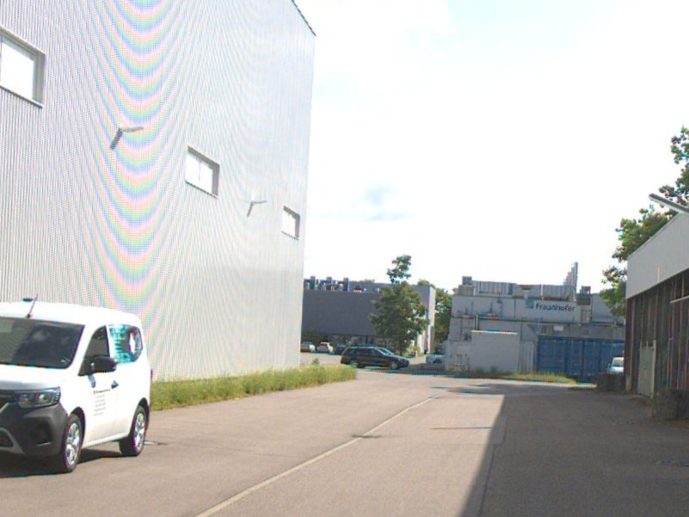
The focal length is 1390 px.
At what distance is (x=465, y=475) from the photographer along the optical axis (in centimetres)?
1729

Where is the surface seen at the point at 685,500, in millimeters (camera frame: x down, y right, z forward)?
(2472, 3647, 14538)

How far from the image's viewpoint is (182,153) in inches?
1569

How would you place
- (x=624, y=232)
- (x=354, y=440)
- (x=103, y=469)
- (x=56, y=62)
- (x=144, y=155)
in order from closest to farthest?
(x=103, y=469) → (x=354, y=440) → (x=56, y=62) → (x=144, y=155) → (x=624, y=232)

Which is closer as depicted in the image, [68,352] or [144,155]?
[68,352]

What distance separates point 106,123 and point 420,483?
18.7 m

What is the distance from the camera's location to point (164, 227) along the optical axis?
38323mm

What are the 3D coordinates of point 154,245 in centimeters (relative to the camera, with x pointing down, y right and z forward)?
(-31, -493, 3733)

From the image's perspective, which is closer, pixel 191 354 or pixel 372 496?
pixel 372 496

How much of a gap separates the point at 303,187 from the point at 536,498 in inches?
1845

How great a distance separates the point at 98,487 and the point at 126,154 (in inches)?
809

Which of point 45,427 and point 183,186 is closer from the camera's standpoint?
point 45,427

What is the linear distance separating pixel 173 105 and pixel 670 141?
39.3 metres

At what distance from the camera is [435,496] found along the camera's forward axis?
14686 millimetres

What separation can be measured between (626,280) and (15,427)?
4731 cm

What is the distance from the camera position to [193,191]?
41394 millimetres

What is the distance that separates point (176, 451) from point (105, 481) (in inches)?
180

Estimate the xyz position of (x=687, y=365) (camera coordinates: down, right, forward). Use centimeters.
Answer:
(297, 1007, 4002)

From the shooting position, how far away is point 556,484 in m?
16.0

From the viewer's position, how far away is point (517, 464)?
18759mm

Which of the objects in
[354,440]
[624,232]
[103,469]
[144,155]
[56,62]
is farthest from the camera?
[624,232]

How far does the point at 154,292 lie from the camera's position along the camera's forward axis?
37396 mm

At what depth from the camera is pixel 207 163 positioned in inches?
1724
